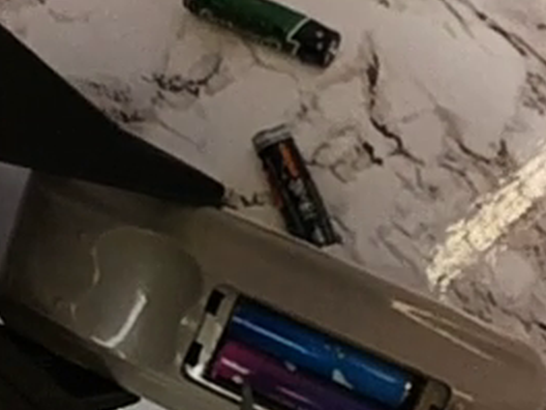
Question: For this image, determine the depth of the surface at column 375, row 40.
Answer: Judging by eye, the surface at column 375, row 40 is 18.3 cm from the camera.

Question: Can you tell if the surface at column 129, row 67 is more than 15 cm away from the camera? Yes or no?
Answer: Yes.

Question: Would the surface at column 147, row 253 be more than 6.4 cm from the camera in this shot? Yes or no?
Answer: Yes.

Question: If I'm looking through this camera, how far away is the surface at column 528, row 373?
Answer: In this image, the depth of the surface at column 528, row 373 is roughly 14.5 cm.

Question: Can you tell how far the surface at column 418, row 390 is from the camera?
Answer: Looking through the camera, the surface at column 418, row 390 is about 14.7 cm away.

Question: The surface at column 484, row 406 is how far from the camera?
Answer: In camera coordinates, the surface at column 484, row 406 has a depth of 14.5 cm.

